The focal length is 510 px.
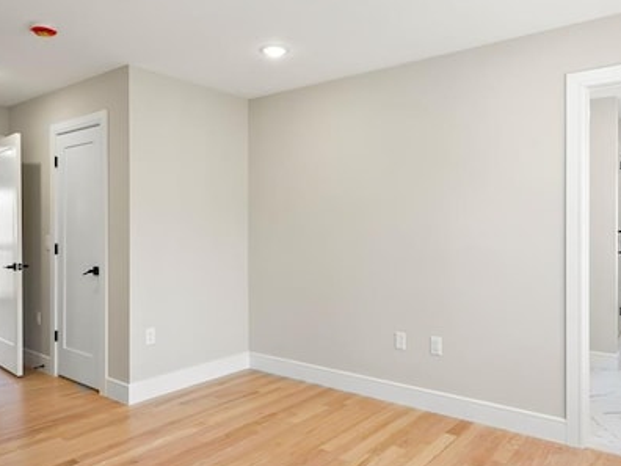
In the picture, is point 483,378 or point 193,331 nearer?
point 483,378

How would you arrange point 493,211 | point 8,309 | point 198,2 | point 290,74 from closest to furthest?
1. point 198,2
2. point 493,211
3. point 290,74
4. point 8,309

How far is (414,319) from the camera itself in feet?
11.9

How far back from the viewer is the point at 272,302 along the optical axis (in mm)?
4555

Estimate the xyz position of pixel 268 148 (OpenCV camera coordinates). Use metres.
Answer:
(-0.37, -0.76, 4.59)

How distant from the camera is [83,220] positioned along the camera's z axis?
4.21 m

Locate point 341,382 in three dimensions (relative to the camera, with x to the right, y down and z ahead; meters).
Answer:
(0.25, 1.20, 4.04)

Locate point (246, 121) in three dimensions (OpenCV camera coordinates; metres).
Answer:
(-0.59, -1.03, 4.73)

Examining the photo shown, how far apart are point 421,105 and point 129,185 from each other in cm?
219

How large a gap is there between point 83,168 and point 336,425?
285 centimetres

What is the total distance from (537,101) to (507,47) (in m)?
0.41

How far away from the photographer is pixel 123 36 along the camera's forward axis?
3.22 meters

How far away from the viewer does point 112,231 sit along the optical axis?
12.8 ft

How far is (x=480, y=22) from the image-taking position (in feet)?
9.69

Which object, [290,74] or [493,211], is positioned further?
[290,74]

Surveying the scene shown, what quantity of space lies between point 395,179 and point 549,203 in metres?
1.10

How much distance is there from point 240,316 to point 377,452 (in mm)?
2105

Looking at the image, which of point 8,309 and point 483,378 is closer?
point 483,378

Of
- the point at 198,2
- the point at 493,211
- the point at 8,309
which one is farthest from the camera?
the point at 8,309

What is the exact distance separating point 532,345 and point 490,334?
27 centimetres

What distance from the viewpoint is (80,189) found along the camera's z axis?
4.24m

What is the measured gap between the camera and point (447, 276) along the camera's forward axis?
347cm

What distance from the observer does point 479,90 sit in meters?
3.33
